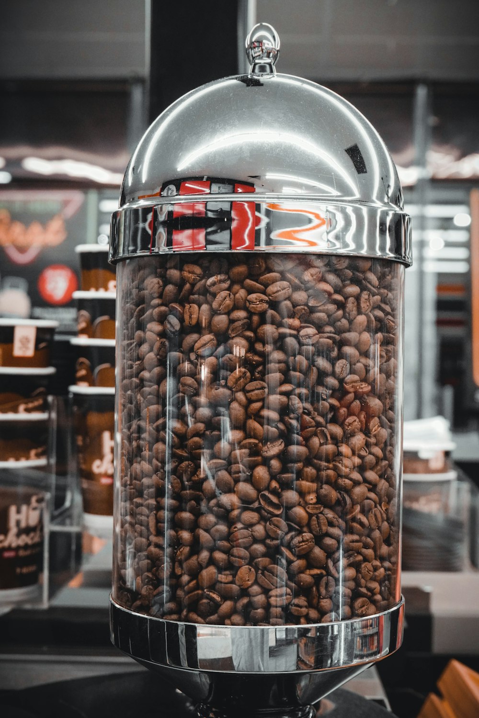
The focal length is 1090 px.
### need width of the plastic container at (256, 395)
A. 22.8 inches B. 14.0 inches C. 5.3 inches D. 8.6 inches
C

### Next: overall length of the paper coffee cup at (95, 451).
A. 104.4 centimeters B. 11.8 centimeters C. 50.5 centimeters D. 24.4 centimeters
B

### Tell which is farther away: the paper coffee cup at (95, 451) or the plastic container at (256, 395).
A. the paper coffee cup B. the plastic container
A

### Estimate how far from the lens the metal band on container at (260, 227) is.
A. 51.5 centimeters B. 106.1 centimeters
A

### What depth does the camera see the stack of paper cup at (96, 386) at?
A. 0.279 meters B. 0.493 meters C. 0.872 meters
C

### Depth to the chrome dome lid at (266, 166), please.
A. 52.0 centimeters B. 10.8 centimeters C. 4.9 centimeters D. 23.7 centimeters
A

